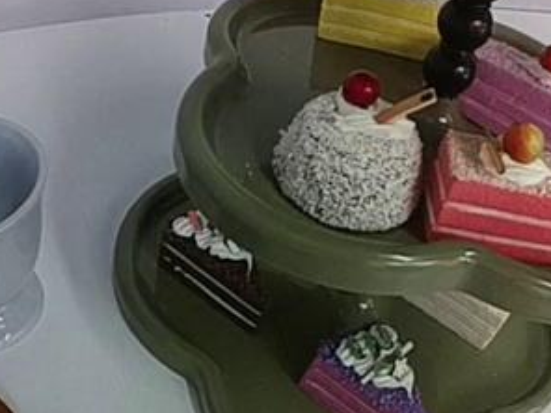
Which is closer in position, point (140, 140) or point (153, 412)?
point (153, 412)

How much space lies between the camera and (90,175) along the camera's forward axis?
15.97 inches

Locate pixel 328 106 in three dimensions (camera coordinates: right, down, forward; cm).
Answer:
(1.9, -3.6, 22.6)

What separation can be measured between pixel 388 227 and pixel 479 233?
0.108ft

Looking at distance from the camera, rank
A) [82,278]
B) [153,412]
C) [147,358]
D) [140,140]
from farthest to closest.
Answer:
[140,140] → [82,278] → [147,358] → [153,412]

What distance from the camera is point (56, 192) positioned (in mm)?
390

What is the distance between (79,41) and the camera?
20.41 inches

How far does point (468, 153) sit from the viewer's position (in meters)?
0.213

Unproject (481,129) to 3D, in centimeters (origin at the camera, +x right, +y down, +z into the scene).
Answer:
(9.5, -3.7, 28.2)

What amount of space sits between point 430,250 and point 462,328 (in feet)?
0.557

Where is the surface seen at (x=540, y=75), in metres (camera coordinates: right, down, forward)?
(0.117, -0.061, 0.262)

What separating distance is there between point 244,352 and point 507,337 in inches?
6.49

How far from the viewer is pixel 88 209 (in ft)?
1.261

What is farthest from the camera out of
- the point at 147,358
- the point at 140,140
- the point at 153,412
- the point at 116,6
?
the point at 116,6

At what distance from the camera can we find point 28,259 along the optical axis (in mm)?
280

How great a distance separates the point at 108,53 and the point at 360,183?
0.367 meters

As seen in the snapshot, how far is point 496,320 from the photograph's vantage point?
1.132 ft

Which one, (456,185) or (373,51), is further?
(373,51)

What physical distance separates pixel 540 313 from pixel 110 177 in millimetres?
290

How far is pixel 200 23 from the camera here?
57.3cm

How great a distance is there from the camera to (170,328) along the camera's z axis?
0.323 m

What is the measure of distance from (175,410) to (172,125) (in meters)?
0.226

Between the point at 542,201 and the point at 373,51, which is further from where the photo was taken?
the point at 373,51
